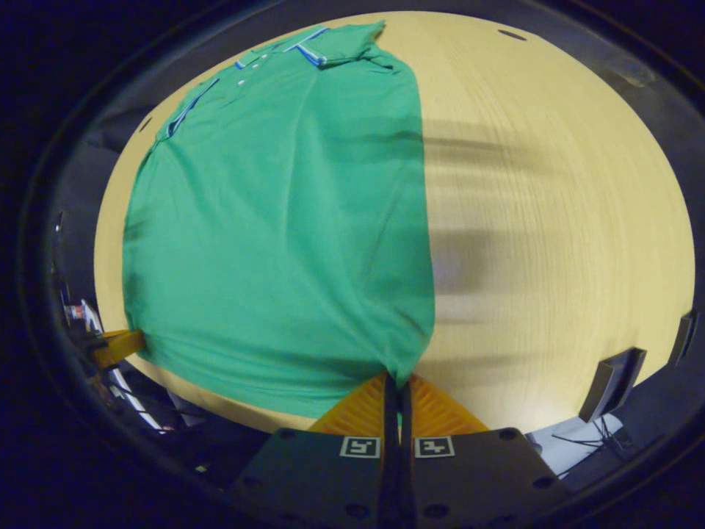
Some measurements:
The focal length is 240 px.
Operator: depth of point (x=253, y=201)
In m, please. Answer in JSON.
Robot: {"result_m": 0.149}
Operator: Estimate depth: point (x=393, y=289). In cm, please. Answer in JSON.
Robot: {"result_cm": 12.4}
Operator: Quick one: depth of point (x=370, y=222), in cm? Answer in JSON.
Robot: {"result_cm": 12.8}
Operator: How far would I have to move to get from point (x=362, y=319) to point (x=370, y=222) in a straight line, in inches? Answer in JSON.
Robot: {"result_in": 2.4}
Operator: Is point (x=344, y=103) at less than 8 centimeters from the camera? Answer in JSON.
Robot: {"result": false}
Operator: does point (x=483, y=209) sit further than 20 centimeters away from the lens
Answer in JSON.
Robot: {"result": false}
